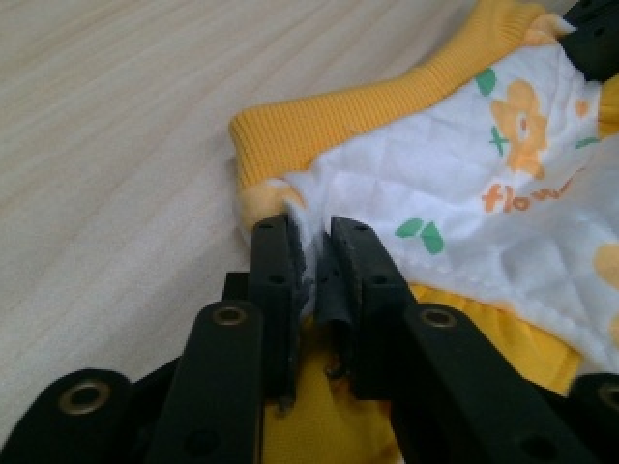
- Where in the image can you see the garment?
- 486,174
- Check whether the distance from the camera to the point at 457,136 is below 200mm.
- Yes
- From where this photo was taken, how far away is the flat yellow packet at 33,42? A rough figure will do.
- Not found
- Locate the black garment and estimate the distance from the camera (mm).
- Not in frame
- what is distance of the point at 411,89 to the camera
A rough figure will do.
- 115mm
